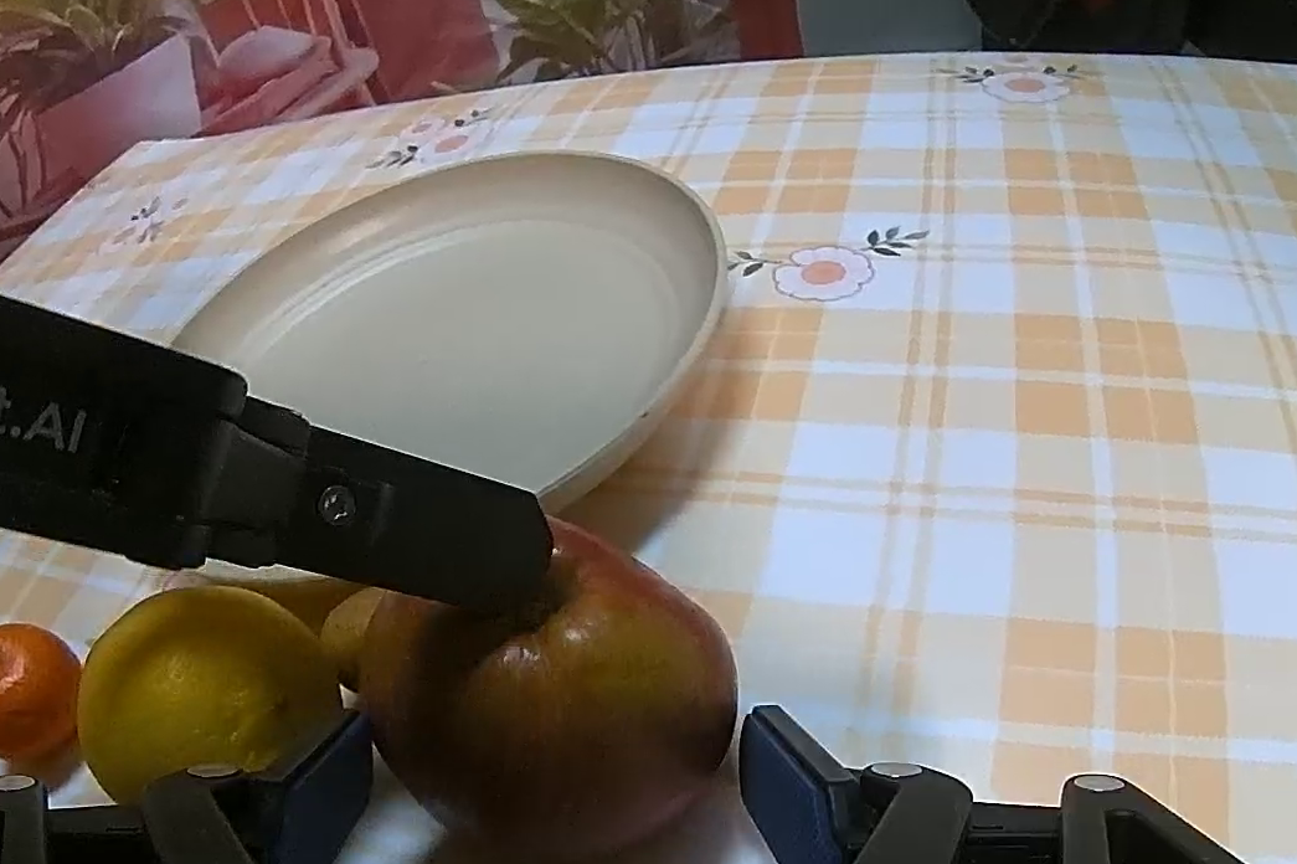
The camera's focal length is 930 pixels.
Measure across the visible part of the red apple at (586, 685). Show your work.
True size ≈ 5.4 cm
Edges: (393, 771), (719, 627)
Size in pixels = sqrt((719 - 393)^2 + (771 - 627)^2) = 356 px
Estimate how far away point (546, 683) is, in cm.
12.5
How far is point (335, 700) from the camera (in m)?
0.183
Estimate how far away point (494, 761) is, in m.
0.126
